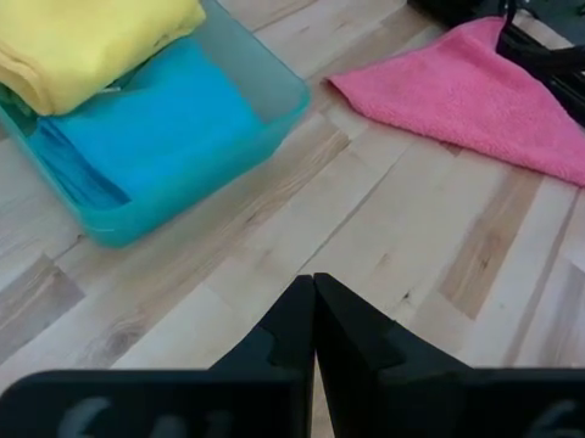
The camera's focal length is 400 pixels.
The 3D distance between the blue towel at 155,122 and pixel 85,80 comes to 51 mm.
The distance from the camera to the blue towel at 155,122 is 271 mm.
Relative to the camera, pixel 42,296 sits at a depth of 233 mm.
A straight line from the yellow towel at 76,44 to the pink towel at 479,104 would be 417 mm long.
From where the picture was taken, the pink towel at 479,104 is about 466 mm away.
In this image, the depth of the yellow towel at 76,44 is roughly 252 mm.
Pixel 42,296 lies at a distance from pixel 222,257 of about 117 mm.
